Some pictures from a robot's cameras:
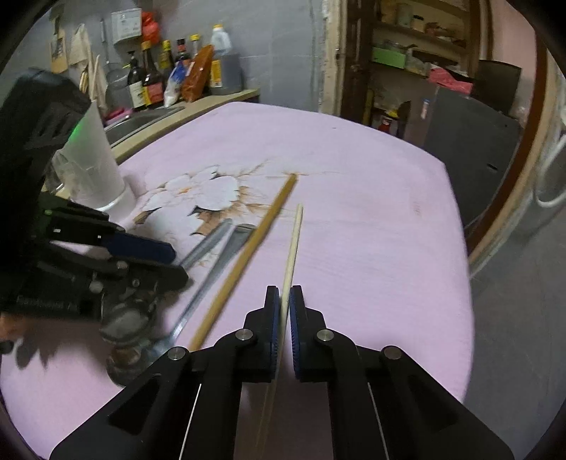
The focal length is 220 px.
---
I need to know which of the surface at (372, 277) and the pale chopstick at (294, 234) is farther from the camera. the pale chopstick at (294, 234)
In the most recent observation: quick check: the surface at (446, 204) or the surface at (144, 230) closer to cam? the surface at (144, 230)
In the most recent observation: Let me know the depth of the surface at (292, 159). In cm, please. approximately 24.6 cm
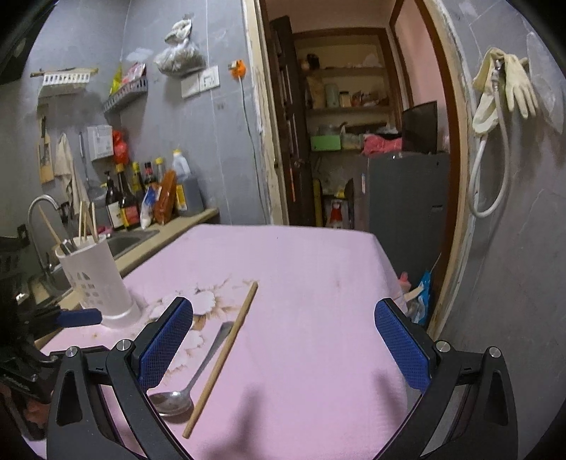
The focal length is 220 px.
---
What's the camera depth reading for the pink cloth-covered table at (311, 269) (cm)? approximately 33.8 cm
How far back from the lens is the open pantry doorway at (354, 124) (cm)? approximately 164.9 cm
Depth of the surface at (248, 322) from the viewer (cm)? approximately 24.9 cm
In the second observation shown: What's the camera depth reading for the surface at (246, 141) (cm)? approximately 69.3 cm
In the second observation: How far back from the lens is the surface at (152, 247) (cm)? approximately 51.1 cm
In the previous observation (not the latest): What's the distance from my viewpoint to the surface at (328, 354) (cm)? approximately 7.0 cm
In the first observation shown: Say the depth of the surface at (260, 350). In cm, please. approximately 7.2 cm
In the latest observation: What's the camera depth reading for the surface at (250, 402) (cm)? approximately 14.7 cm
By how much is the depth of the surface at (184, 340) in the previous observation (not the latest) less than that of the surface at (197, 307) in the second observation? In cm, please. 16.2 cm
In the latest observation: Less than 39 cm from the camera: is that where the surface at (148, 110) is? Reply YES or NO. NO
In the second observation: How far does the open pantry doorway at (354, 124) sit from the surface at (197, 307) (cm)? approximately 190.3 cm
